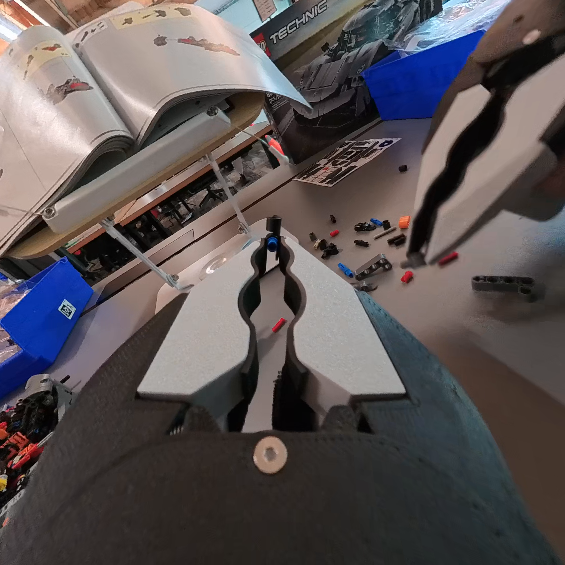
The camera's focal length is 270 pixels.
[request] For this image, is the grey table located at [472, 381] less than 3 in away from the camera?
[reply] no
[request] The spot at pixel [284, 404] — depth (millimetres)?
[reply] That's 193 mm.
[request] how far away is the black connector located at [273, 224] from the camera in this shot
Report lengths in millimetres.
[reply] I'd say 132 mm.
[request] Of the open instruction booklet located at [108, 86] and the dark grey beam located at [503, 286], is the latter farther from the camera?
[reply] no
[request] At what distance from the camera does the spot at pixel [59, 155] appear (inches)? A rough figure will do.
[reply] I'd say 10 in.
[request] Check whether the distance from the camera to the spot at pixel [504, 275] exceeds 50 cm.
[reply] no
